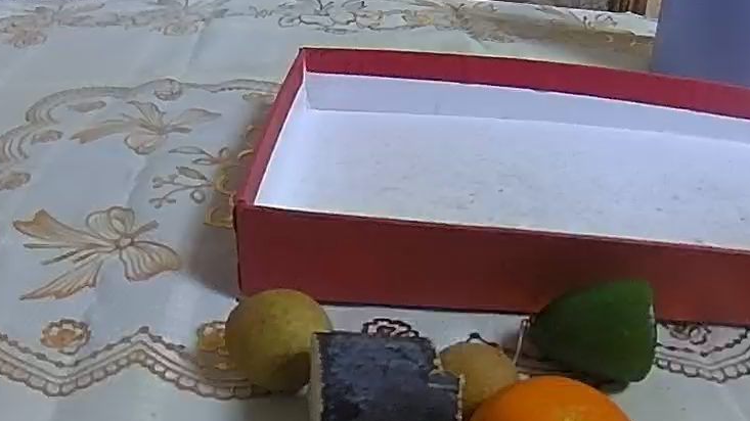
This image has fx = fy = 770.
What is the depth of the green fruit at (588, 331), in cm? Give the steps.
True size ≈ 3.9 cm
Opposite edges: (528, 331), (656, 331)
Apparent size = 656 - 528 = 128 px
Depth = focal length * true size / apparent size = 770 * 3.9 / 128 = 23.5 cm
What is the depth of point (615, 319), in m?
0.215
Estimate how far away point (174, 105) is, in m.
0.394
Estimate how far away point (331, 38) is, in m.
0.521
